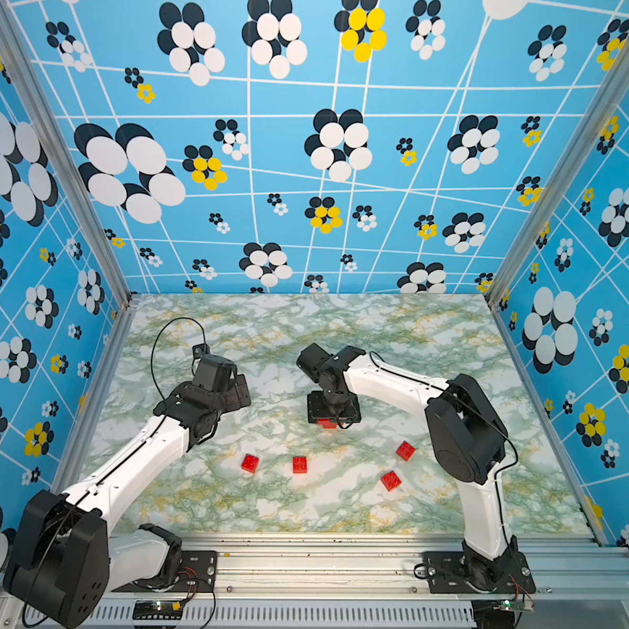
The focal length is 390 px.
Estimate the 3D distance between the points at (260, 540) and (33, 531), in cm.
50.6
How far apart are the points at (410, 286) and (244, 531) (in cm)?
86.1
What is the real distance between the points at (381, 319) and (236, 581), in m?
0.774
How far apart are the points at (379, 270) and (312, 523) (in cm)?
74.8
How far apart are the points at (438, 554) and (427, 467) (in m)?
0.179
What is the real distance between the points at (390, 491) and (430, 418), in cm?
39.9
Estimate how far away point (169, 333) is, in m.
1.139
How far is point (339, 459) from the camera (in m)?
0.898
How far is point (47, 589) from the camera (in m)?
0.410
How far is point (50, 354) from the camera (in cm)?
89.0
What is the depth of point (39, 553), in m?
0.437
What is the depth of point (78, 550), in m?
0.402
